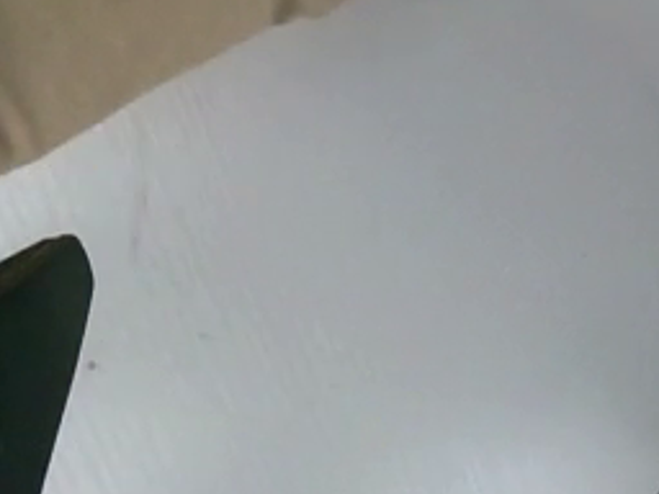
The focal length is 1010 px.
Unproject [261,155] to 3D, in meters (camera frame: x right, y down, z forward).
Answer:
(-0.022, -0.030, 0.330)

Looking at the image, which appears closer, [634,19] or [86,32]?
[86,32]

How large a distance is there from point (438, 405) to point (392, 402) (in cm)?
2.5

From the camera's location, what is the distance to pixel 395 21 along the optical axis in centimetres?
37.0

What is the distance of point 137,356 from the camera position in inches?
11.80

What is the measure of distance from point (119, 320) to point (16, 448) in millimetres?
170

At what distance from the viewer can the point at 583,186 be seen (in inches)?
17.59

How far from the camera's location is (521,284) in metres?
0.415

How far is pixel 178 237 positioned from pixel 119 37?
0.063 metres

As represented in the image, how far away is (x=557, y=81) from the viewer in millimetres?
436

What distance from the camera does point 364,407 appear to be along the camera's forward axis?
0.358 m

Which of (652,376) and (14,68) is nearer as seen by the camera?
(14,68)

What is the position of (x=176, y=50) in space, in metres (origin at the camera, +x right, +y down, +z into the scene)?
(-0.045, -0.058, 0.293)

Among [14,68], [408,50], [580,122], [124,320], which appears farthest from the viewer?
[580,122]

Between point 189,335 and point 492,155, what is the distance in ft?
0.515

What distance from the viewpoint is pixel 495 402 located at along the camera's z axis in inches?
15.89

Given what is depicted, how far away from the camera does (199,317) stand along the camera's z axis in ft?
1.029

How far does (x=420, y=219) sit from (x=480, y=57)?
0.249ft

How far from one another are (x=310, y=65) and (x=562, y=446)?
200 mm

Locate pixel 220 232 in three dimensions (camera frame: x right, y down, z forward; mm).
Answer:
(-34, -5, 319)

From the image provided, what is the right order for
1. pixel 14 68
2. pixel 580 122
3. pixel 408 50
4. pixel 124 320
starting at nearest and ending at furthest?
pixel 14 68 < pixel 124 320 < pixel 408 50 < pixel 580 122

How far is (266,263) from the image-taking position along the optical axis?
33.0 cm
